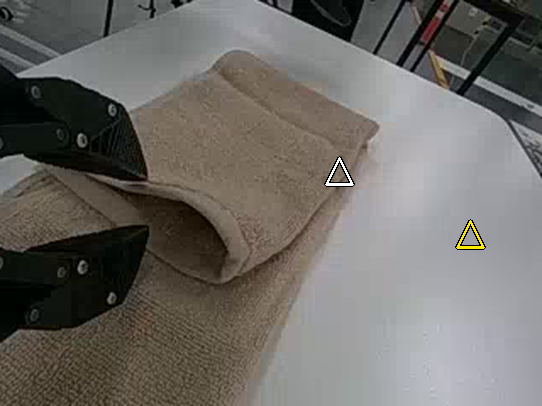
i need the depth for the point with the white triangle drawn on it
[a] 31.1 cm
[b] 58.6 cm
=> a
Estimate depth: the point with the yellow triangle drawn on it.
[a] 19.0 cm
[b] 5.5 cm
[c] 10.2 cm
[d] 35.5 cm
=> d
